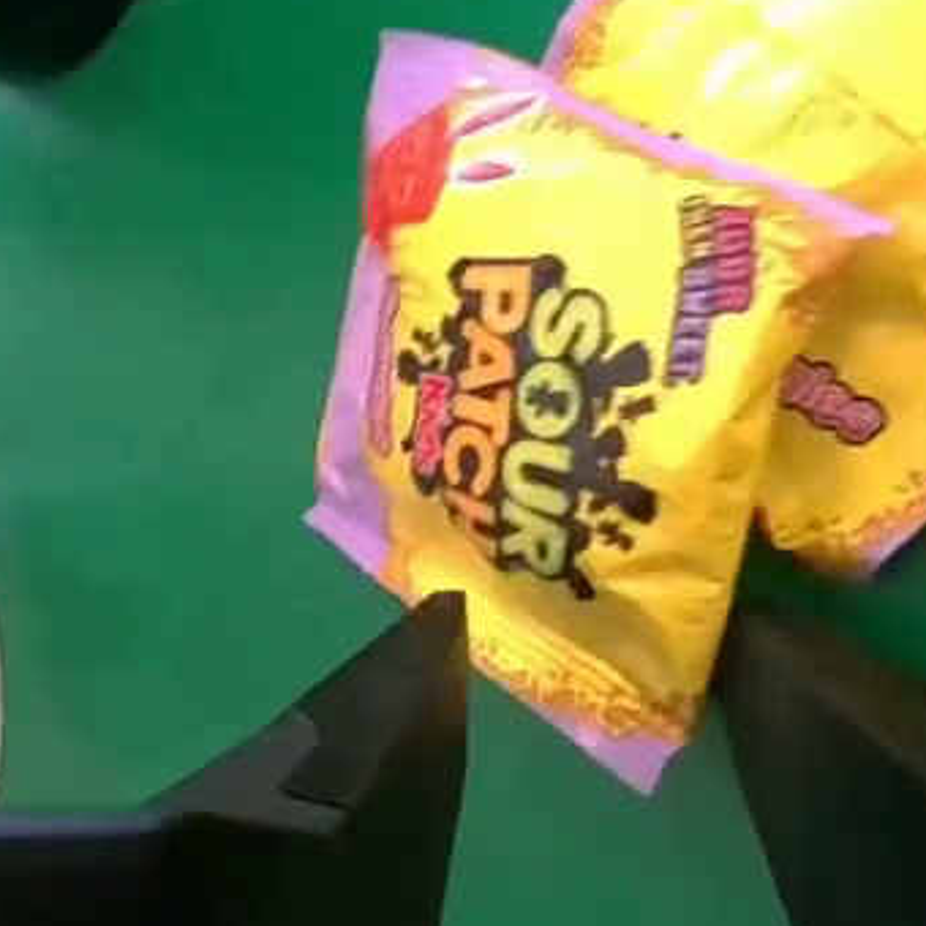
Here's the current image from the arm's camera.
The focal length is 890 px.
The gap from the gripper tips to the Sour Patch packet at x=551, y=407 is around 1 in.
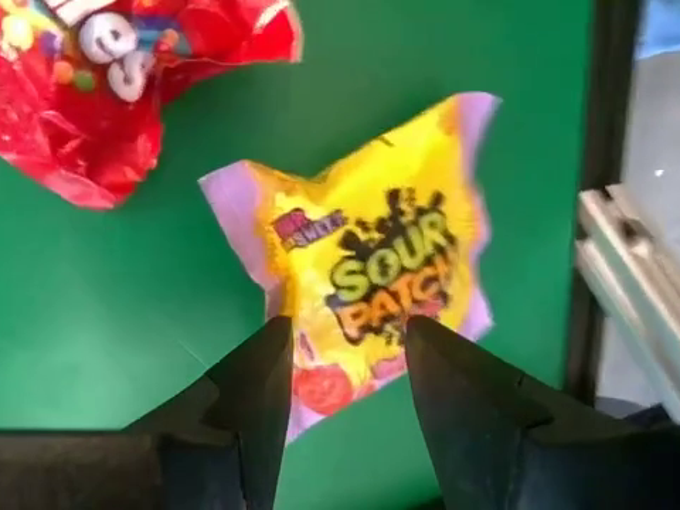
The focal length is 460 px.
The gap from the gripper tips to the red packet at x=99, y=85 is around 3 in.
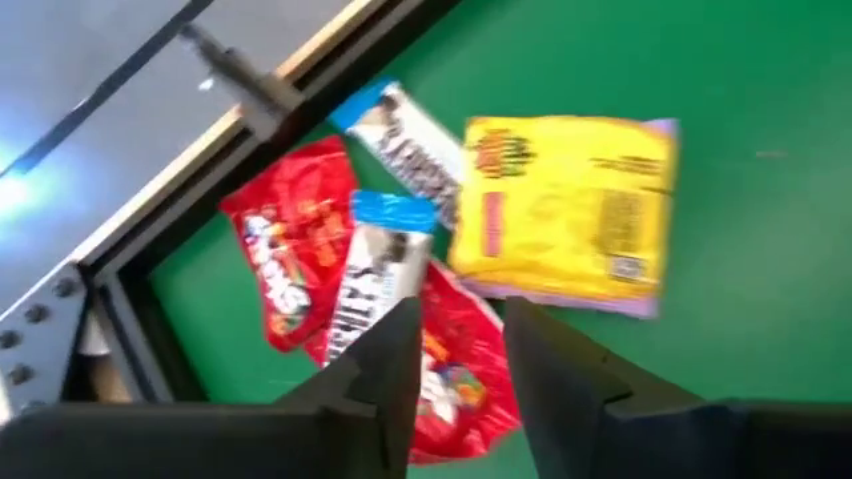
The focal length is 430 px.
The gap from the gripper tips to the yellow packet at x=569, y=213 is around 3 in.
